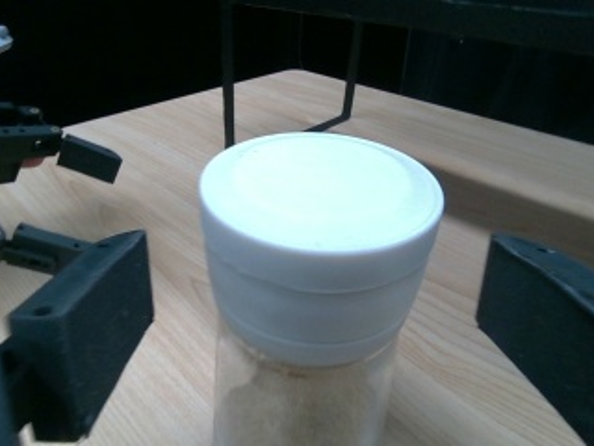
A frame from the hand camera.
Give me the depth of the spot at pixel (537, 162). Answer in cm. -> 31.4 centimetres.
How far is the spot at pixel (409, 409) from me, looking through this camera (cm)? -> Somewhere near 14.3 centimetres.
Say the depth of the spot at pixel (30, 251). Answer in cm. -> 15.4 centimetres.
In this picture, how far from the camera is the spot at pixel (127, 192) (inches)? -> The depth is 9.8 inches.
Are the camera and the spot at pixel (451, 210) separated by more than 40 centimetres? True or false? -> false
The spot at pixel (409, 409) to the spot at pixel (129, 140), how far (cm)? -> Just about 27.2 centimetres.
